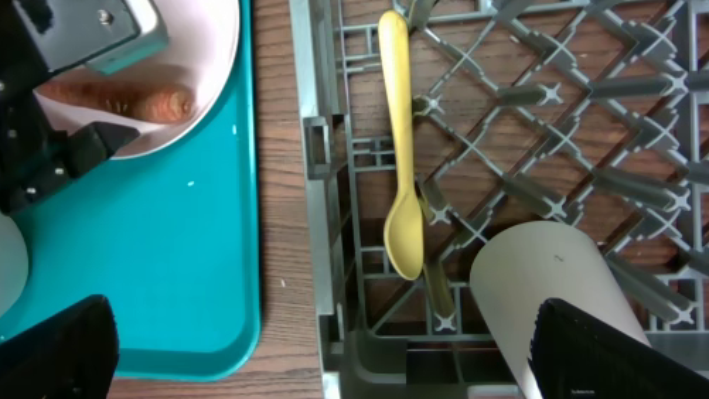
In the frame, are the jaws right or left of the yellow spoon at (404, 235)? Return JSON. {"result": "left"}
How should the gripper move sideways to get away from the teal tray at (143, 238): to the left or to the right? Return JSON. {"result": "right"}
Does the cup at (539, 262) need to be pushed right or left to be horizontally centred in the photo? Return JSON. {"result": "left"}
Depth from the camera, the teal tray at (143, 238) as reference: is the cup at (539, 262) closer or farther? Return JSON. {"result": "closer"}
